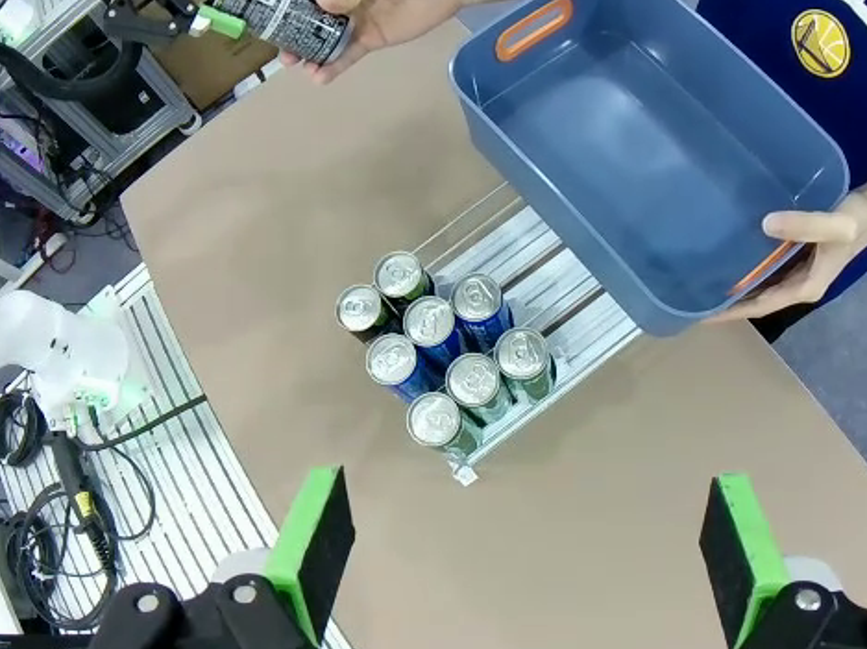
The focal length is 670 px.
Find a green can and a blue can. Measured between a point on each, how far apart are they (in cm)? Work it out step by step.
Green can: at (524, 357), depth ≈ 62.9 cm
Blue can: at (477, 302), depth ≈ 65.2 cm
Gap across the image ≈ 6.9 cm
Depth gap = 65.2 - 62.9 = 2.3 cm
Total distance = √(gap across the image² + depth gap²) = √(6.9² + 2.3²) = 7.3 cm
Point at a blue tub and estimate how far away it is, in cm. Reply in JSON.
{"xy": [638, 132], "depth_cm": 57.1}
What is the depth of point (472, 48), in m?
0.518
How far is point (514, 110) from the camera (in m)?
0.582
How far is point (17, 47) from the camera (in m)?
1.325
